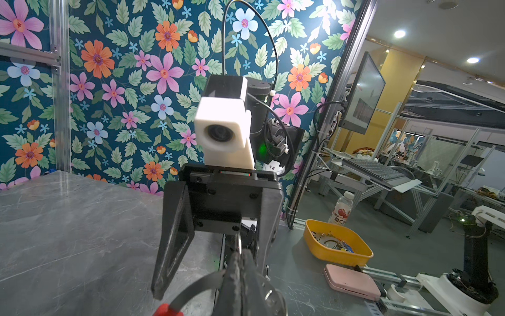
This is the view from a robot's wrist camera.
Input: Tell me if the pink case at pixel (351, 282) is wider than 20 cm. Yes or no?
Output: No
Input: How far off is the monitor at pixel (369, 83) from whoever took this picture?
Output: It's roughly 59 cm from the lens.
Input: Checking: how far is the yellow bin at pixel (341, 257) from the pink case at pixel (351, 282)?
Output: About 8 cm apart.
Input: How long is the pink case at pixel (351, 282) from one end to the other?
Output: That's around 17 cm.
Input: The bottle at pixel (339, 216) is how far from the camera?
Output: The camera is 82 cm from the bottle at pixel (339, 216).
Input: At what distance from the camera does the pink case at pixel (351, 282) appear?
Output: Looks like 56 cm.
